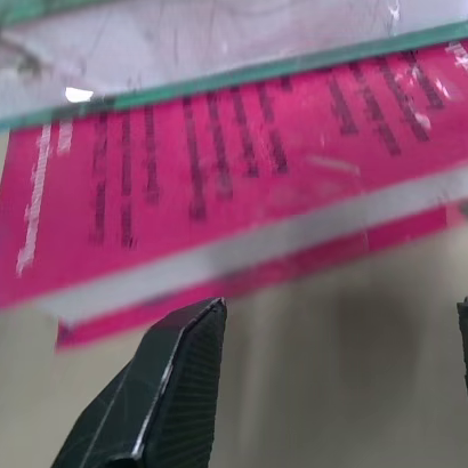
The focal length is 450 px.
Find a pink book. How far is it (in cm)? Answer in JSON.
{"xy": [127, 209], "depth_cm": 11.4}
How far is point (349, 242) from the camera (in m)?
0.126
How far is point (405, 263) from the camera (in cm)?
12.0
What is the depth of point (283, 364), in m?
0.112
